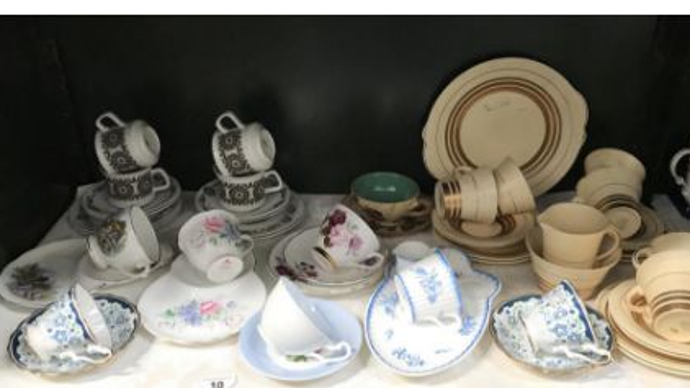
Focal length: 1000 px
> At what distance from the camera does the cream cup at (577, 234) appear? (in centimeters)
119.1 centimetres.
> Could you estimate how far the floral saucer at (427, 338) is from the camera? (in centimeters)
117.0 centimetres.
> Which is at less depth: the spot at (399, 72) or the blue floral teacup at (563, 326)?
The blue floral teacup at (563, 326).
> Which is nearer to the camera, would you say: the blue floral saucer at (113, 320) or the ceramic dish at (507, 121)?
The blue floral saucer.
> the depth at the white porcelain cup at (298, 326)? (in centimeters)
111.5 centimetres.
